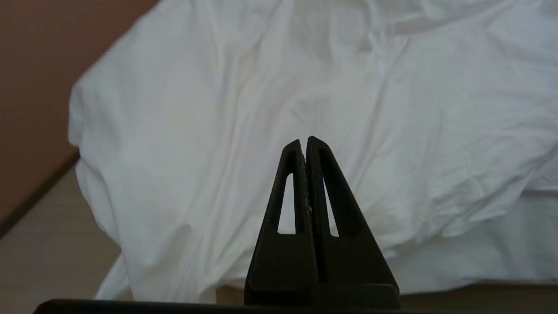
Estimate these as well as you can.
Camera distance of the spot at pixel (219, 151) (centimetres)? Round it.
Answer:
32
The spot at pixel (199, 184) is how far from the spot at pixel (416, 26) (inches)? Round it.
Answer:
14
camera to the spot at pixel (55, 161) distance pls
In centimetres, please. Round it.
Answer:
119
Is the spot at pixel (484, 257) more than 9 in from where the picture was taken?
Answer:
yes
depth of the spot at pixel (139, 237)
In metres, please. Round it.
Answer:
0.28
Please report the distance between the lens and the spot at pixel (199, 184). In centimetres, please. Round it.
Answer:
30
